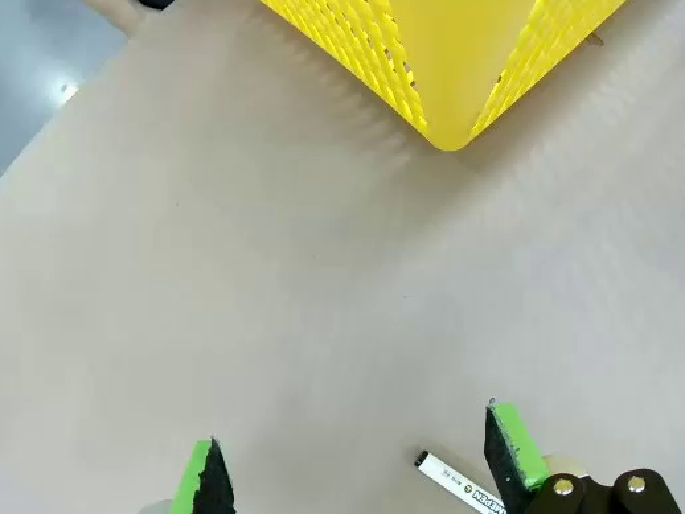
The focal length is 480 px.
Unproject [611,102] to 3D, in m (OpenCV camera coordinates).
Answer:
(0.162, -0.093, 0.246)

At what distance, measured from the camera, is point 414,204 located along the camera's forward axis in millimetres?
253

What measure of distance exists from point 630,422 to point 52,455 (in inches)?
14.02

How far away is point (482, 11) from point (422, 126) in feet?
0.419

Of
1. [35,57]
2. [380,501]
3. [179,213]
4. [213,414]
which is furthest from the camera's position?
[35,57]

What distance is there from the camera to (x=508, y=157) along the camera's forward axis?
0.250 metres

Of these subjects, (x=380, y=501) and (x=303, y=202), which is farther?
(x=303, y=202)

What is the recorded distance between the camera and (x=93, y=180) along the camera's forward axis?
289 millimetres

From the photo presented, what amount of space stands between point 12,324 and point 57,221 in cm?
8.3

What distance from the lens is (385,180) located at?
0.846ft

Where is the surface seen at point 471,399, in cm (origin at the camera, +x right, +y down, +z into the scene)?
(6.6, 7.2, 23.1)

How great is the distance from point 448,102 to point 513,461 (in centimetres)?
12.5

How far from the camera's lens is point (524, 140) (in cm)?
25.0

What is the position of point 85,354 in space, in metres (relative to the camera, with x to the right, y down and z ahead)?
(-0.162, 0.061, 0.268)

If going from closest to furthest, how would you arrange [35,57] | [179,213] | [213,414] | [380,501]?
[380,501], [213,414], [179,213], [35,57]

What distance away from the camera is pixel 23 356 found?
277 millimetres

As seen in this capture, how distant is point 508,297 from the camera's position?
237 mm

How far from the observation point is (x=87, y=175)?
290mm

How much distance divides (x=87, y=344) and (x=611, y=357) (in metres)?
0.307

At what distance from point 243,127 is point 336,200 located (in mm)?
75

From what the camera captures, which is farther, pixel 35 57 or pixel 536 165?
pixel 35 57

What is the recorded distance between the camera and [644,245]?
0.754 ft
